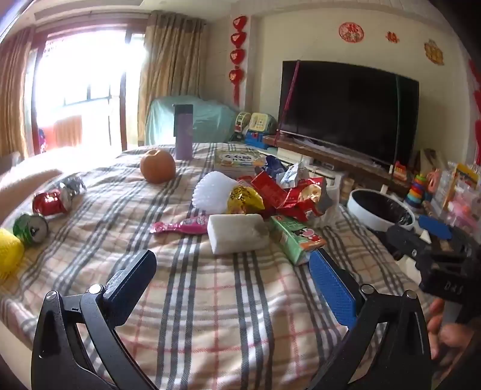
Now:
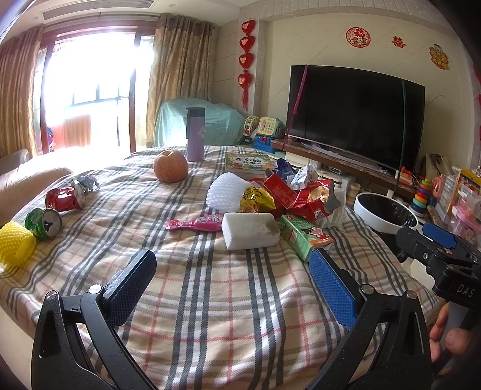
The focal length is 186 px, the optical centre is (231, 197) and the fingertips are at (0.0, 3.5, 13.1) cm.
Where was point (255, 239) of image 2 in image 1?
[242, 242]
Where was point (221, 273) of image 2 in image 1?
[207, 279]
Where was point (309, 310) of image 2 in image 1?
[300, 318]
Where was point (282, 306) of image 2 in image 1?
[270, 315]
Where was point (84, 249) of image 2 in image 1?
[69, 254]
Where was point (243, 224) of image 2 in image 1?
[230, 226]
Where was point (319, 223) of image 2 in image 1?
[311, 223]
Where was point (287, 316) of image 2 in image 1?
[275, 326]
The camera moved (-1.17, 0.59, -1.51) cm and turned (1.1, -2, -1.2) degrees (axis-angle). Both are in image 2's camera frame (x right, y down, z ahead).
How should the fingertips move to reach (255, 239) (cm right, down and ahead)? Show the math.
In image 1: (242, 242)
Lens distortion: small
Without the rotation = (242, 242) rotated by (-1.1, 2, 1.2) degrees = (248, 246)
Disparity in x = 248 - 255 = -7 px, too small to triangulate
Estimated depth ~ 25.0 cm
Right of the camera ~ 3.3 cm
Down from the camera ~ 5.8 cm
From the fingertips = (right, down, depth) - fingertips = (3.3, 5.8, 25.0) - (0.0, 3.5, 13.1) = (3.3, 2.3, 11.9) cm
Between the fingers? no
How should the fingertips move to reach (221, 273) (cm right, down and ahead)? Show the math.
In image 1: (207, 279)
Lens distortion: too large to triangulate
Estimated depth ~ 21.7 cm
Right of the camera ~ -1.2 cm
Down from the camera ~ 9.4 cm
From the fingertips = (right, down, depth) - fingertips = (-1.2, 9.4, 21.7) - (0.0, 3.5, 13.1) = (-1.2, 5.9, 8.6) cm
Between the fingers? no
